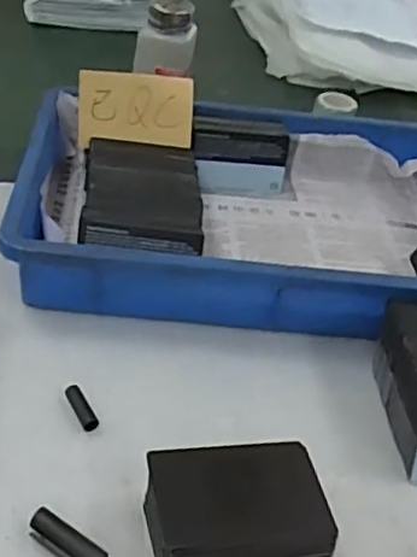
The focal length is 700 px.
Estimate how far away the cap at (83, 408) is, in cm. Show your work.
Opposite edges: (69, 385), (93, 430)
Actual span: about 3.1 cm
Span in the image = sqrt((93 - 69)^2 + (430 - 385)^2) = 51 px
Distance = focal length * actual span / span in the image = 700 * 3.1 / 51 = 42.5 cm
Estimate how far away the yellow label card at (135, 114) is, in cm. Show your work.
Opposite edges: (78, 109), (193, 109)
Actual span: about 9.4 cm
Span in the image = 193 - 78 = 115 px
Distance = focal length * actual span / span in the image = 700 * 9.4 / 115 = 57.2 cm
